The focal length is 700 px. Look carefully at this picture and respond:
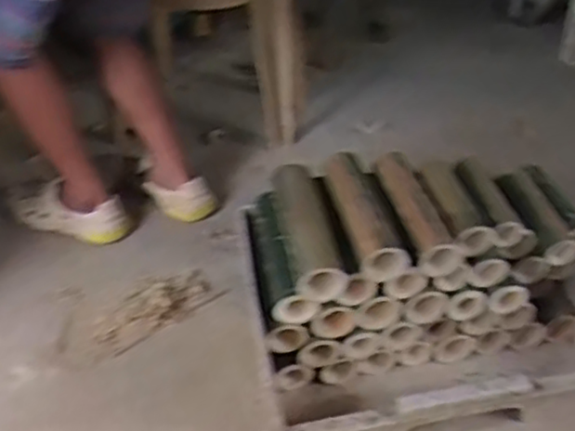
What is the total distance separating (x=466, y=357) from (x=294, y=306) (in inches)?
13.77

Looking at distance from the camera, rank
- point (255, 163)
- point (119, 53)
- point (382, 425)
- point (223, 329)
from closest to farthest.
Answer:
point (382, 425) → point (223, 329) → point (119, 53) → point (255, 163)

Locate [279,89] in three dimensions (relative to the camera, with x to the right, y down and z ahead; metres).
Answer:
(-0.020, -0.299, 1.662)

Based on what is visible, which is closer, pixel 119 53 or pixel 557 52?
pixel 119 53

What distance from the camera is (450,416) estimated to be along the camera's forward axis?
3.355 feet

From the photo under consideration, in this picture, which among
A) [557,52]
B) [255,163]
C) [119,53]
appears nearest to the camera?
[119,53]

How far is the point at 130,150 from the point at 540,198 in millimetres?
928

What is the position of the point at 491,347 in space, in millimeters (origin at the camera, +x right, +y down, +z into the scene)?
(349, 226, 1181)

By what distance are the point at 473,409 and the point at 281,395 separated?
0.296m

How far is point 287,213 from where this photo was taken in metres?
1.049

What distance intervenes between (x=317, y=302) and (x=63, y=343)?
48.3 cm

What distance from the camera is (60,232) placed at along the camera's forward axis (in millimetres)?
1411

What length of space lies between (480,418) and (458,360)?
12.1cm

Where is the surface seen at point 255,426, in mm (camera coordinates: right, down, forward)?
(-47, 316, 1048)

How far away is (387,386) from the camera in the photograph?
44.28 inches

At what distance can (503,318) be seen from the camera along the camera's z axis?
1.127 meters

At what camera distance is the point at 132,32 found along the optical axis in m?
1.319

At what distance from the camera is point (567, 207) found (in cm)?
111.7

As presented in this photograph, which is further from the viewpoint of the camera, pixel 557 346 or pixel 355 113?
pixel 355 113

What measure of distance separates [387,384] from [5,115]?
1.094 metres

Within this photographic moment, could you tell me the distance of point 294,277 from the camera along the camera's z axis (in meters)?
0.980

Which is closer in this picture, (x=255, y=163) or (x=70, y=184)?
(x=70, y=184)

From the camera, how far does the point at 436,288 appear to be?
41.30 inches
